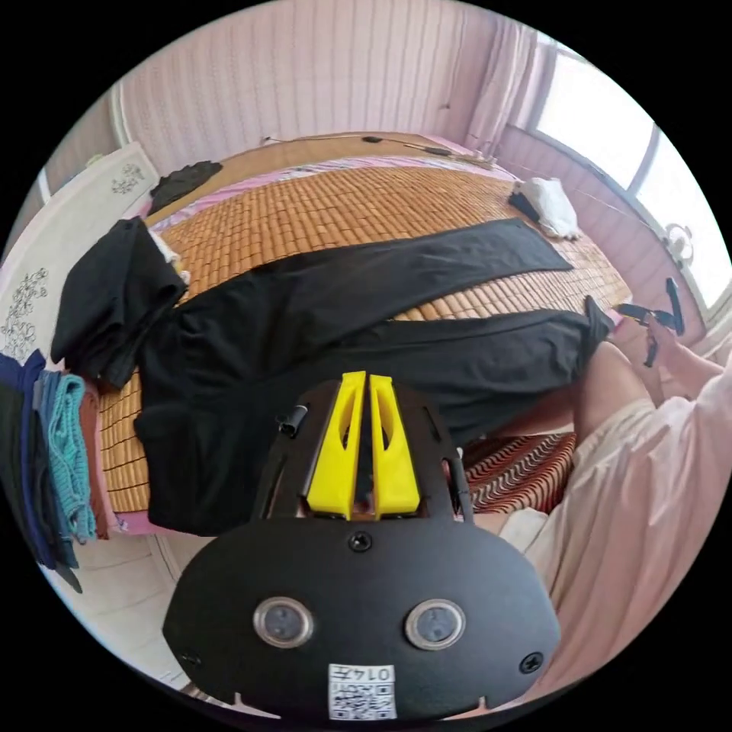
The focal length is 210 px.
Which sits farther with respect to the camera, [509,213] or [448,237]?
[509,213]

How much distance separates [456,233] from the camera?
1.194ft

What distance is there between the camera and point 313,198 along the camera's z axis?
1.313 ft

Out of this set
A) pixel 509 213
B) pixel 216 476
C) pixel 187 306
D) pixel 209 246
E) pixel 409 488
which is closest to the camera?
pixel 409 488

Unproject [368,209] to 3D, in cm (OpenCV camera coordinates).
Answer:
(0.2, -35.4, 38.6)

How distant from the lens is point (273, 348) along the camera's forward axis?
0.779 ft

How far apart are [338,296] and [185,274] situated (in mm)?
306

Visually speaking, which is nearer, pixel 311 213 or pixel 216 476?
pixel 216 476

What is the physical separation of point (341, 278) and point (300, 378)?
15.0 cm

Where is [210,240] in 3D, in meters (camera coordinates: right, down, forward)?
(-0.345, -0.291, 0.341)

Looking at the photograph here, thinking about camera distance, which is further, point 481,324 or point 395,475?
point 481,324

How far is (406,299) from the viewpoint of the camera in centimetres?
27.8

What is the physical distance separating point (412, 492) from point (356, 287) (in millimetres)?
263

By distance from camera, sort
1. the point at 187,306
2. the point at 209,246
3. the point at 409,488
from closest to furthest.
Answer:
1. the point at 409,488
2. the point at 187,306
3. the point at 209,246

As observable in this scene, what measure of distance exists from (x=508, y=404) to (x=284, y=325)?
0.298 m

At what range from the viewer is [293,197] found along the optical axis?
0.404 metres

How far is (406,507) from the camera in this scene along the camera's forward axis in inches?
2.35

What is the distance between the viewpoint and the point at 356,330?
25.0cm

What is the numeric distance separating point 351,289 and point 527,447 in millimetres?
382

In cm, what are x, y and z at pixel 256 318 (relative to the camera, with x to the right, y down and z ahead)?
(-14.3, -7.1, 25.1)

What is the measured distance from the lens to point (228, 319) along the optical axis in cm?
24.8

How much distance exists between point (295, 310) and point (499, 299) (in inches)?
12.32

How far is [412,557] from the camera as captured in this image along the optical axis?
0.136ft
